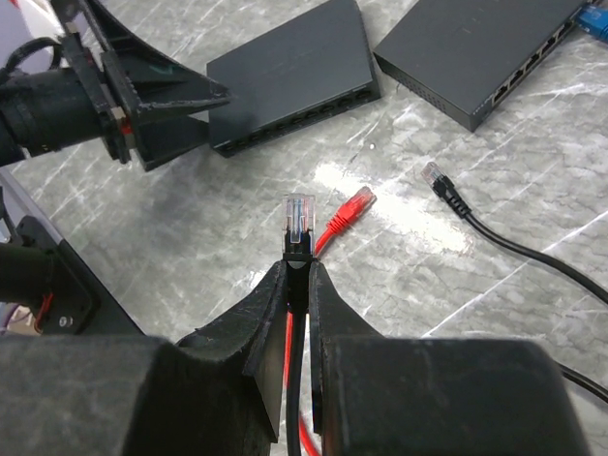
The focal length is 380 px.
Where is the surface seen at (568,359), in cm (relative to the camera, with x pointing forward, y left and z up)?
(21.5, -15.3, -7.6)

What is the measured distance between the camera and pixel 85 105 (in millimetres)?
285

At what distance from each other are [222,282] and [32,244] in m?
0.295

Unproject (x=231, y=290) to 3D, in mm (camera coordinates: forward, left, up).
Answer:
(332, 62, -55)

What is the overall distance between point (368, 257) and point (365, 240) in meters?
0.013

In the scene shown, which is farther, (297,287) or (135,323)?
(135,323)

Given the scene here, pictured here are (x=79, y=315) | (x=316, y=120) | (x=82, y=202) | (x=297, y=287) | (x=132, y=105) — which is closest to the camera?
(x=297, y=287)

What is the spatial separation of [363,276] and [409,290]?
0.035 meters

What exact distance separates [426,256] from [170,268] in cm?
24.0

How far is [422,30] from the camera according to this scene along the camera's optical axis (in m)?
0.282

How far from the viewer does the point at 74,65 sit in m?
0.276

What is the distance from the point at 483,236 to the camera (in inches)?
9.92

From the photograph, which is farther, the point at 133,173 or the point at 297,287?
the point at 133,173

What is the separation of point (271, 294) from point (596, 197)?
0.229m

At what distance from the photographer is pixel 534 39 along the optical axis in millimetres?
243

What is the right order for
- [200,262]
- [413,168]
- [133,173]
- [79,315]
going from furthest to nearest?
1. [133,173]
2. [79,315]
3. [200,262]
4. [413,168]

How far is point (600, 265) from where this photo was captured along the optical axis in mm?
219

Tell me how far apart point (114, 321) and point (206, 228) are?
0.138 meters

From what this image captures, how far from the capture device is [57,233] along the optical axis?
1.538 feet

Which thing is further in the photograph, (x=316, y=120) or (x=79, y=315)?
(x=79, y=315)

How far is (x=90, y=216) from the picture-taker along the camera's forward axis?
0.450 meters

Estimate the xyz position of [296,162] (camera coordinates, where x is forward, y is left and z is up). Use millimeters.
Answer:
(335, 6, 58)

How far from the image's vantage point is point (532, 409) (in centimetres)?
3.0
